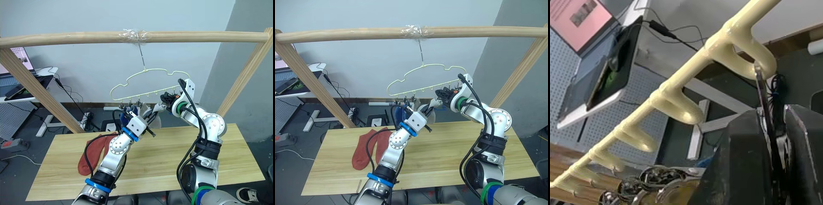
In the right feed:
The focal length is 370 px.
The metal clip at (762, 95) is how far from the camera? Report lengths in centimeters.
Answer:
9.5 cm
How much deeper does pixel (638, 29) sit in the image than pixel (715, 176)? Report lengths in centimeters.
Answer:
101.7 cm
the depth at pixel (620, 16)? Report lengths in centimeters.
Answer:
127.8 cm
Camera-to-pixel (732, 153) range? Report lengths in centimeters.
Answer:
7.4 cm
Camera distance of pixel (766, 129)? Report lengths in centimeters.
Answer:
9.1 cm
